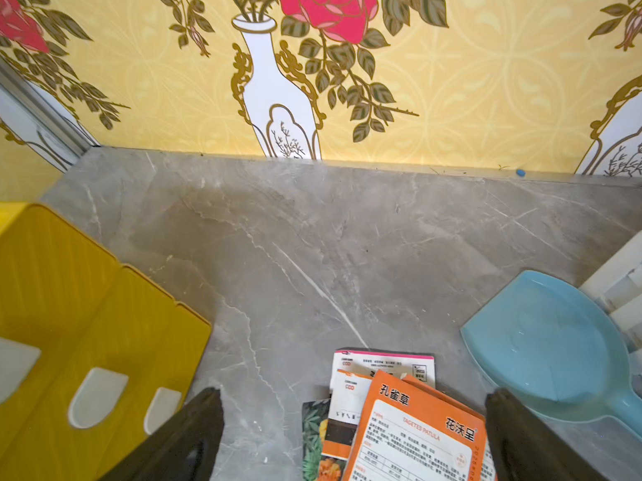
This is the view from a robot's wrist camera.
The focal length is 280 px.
Are my finger tips less than 30 in off from the blue scoop at (546, 337)? Reply YES or NO.
YES
Where does the seed bags at (412, 432) sit, left or right, with respect to the gripper?
right
How far ahead, along the approach direction, is the seed bags at (412, 432) from the gripper fingers in inches? No need to be exact. Just the number.
4
